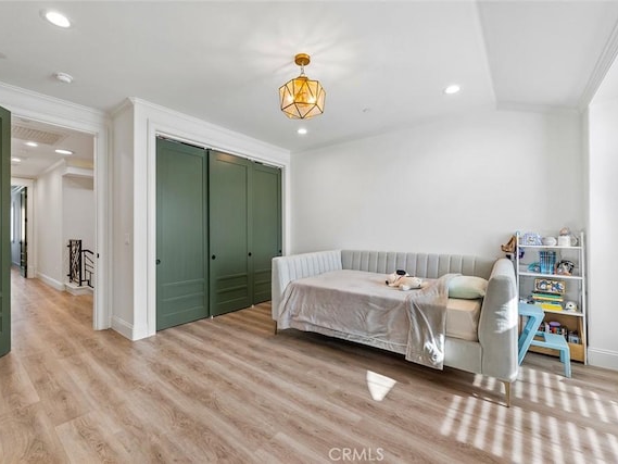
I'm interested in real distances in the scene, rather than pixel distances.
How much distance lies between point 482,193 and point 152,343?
13.7 ft

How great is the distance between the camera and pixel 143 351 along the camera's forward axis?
2.84 metres

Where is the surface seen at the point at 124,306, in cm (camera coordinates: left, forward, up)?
(215, 328, -87)

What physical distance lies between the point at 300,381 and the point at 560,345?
2.23m

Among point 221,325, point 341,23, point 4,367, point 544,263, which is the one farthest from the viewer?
point 221,325

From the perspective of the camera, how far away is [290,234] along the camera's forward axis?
17.7 ft

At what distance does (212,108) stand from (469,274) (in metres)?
3.65

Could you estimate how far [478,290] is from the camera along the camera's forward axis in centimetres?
250

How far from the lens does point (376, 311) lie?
8.91 feet

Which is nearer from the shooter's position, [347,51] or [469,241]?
[347,51]

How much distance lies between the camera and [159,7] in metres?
1.81

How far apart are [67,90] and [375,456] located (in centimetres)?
406

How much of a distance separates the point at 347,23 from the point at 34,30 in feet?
7.26

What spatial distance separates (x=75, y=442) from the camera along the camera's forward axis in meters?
1.62

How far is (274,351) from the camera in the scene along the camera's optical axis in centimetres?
293

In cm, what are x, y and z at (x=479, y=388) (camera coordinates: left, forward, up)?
(-133, 232, -123)

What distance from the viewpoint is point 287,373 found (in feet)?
8.18

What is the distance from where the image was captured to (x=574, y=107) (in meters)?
3.05

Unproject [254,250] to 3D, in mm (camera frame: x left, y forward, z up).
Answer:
(898, 4684, -302)

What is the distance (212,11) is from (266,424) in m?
2.68

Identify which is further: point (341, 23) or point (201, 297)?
point (201, 297)

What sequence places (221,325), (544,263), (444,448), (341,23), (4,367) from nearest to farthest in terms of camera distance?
(444,448)
(341,23)
(4,367)
(544,263)
(221,325)

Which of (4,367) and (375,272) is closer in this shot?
(4,367)
